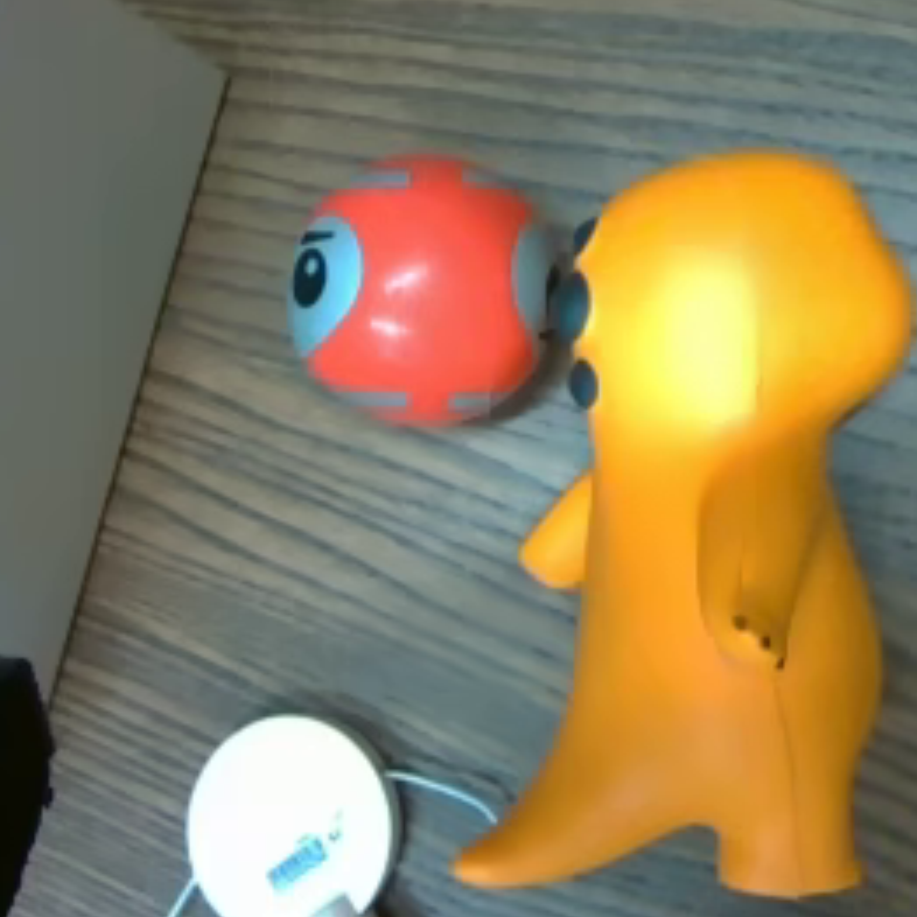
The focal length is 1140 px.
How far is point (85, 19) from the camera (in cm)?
23.9
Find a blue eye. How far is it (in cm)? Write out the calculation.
Pixel: (327, 285)
Edges: (325, 222), (325, 341)
Size in pixels = 341 − 222 = 119 px
Physical size ≈ 2.4 cm
Depth = focal length × physical size ÷ size in pixels = 1140 × 2.4 ÷ 119 = 23.0 cm
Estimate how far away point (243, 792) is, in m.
0.27
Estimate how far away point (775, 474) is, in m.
0.20
